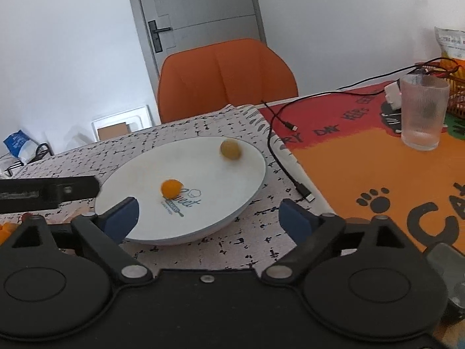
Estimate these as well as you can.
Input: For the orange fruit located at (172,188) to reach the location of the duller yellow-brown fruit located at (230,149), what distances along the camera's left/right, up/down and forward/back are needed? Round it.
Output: Right: 0.07 metres / up: 0.05 metres / forward: 0.02 metres.
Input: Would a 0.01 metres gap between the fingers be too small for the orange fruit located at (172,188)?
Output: Yes.
